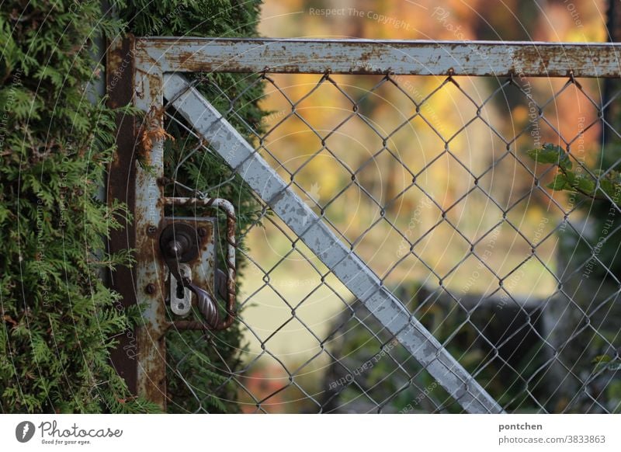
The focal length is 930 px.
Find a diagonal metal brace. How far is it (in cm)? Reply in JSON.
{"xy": [327, 246], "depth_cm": 108.6}
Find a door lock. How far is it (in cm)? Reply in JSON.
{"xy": [198, 265], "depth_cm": 108.8}
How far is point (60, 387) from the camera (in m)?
1.028
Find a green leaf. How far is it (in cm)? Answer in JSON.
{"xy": [550, 155], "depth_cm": 111.3}
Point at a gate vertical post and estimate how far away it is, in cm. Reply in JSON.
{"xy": [147, 218], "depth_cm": 108.7}
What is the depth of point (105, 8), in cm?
106.2
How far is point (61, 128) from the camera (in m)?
0.995
